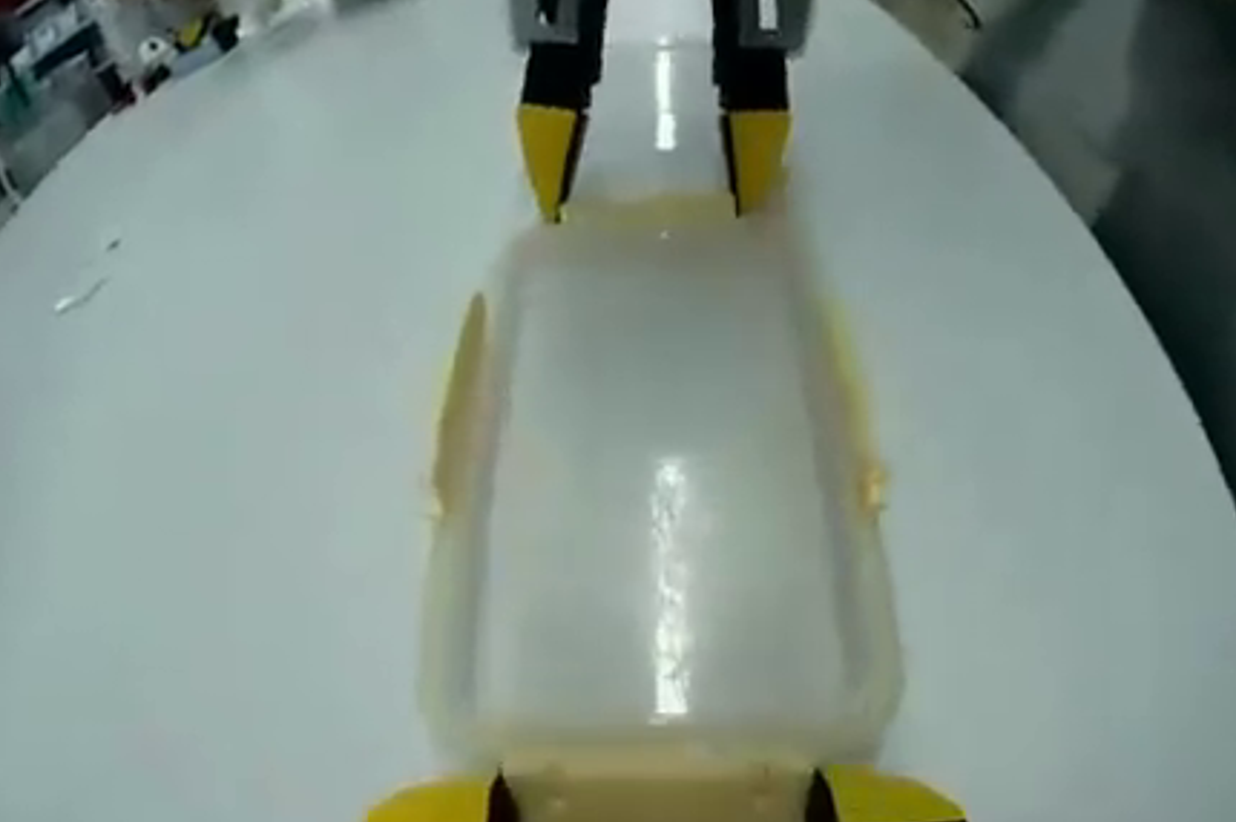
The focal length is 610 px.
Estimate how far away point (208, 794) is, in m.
0.124
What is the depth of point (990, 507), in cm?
15.8
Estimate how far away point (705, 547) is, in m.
0.153
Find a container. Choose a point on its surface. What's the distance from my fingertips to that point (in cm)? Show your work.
Where the fingertips would meet: at (646, 727), depth ~ 12.4 cm
Container: at (659, 567), depth ~ 15.0 cm
Ahead = object depth - fingertip depth = 15.0 - 12.4 = 2.6 cm
Right of the fingertips ~ 0.3 cm
Down from the fingertips ~ -3.2 cm
Straight-line distance = sqrt(ahead**2 + right**2 + down**2) = sqrt(2.6**2 + 0.3**2 + (-3.2)**2) = 4.1 cm
